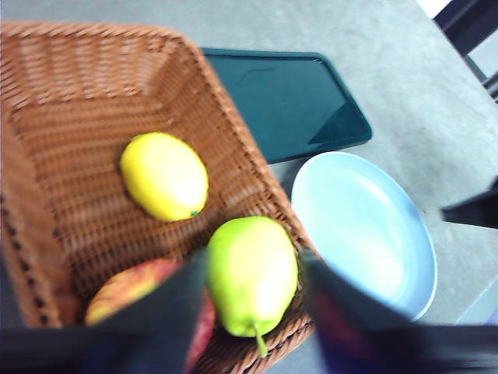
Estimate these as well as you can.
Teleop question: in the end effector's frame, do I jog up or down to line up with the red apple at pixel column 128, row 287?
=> Down
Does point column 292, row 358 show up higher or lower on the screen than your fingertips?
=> Lower
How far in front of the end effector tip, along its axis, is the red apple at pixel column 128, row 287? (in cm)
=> 4.9 centimeters
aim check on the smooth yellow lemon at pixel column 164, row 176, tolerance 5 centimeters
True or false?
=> False
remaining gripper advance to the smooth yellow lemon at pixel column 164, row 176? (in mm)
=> 131 millimeters
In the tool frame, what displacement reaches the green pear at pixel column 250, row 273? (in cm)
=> Left: 0.3 centimeters, then down: 6.6 centimeters, then forward: 8.8 centimeters
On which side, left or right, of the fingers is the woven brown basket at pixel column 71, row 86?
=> Left
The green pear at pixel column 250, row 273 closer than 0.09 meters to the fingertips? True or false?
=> False
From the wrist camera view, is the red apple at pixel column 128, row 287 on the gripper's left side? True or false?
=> True
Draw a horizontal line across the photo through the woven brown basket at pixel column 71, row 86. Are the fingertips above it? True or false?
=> False
